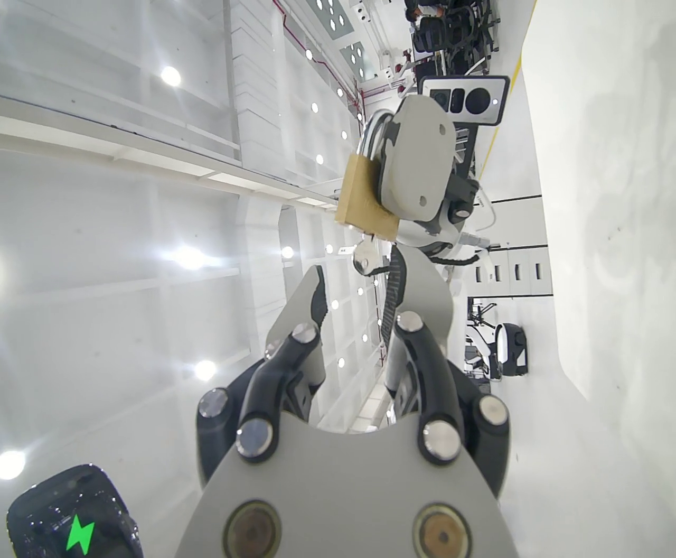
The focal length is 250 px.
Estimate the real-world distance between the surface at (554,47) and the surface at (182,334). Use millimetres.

about 3999 millimetres

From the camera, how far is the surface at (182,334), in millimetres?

about 3284 millimetres

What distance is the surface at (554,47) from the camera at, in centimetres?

about 33.8 centimetres

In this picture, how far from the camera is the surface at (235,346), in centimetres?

about 404.4 centimetres

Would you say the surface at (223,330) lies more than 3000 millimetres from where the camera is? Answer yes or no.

yes

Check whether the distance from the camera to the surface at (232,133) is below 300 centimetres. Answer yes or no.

no

